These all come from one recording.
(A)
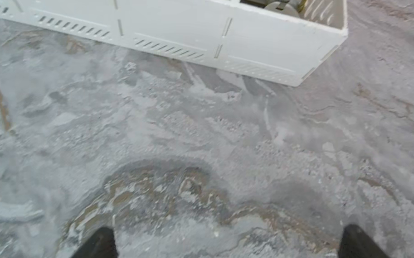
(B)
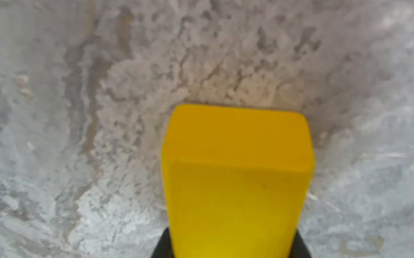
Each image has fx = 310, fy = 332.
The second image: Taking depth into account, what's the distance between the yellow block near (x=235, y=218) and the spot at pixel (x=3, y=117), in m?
0.068 meters.
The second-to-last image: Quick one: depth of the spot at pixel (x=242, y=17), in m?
0.204 meters.
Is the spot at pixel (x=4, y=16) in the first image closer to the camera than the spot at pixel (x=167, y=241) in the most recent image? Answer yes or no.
No.
